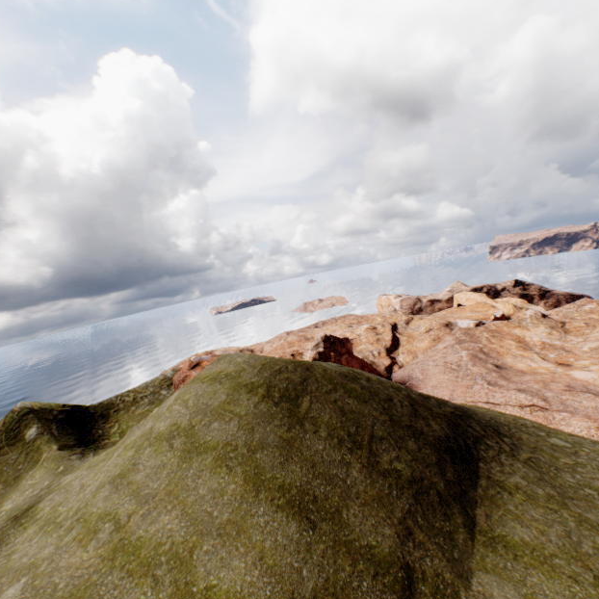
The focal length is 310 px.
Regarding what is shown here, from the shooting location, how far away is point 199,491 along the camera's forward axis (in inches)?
394

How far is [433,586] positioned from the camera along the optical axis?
7.98 meters

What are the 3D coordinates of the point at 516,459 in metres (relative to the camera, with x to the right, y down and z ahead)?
(9.83, 7.33, 14.07)

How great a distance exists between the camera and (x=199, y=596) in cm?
744

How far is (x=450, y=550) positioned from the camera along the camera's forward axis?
29.3 feet

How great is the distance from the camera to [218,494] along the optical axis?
31.9ft

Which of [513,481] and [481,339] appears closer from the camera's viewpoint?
[513,481]

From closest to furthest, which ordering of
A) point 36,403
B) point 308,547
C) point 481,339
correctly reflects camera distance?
point 308,547 < point 36,403 < point 481,339

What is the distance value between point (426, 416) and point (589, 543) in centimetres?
630

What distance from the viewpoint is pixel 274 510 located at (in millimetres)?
9111

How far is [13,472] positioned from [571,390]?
42.2 meters

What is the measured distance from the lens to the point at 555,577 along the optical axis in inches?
334

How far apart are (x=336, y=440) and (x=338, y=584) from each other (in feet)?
14.3

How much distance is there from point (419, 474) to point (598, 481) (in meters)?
9.59

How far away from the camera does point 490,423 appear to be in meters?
18.7

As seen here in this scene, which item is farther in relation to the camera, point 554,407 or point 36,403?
point 36,403

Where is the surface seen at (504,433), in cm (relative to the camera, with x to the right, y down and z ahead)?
(1133, 754, 1721)

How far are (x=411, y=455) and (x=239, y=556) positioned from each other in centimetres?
701

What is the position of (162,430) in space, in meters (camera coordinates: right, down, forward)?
(-5.81, 5.63, 13.04)

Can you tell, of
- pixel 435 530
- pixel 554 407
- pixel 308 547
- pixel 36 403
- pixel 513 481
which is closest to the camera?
pixel 308 547

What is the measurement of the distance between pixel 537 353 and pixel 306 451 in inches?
1487

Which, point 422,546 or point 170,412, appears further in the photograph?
point 170,412

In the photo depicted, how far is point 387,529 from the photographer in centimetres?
907
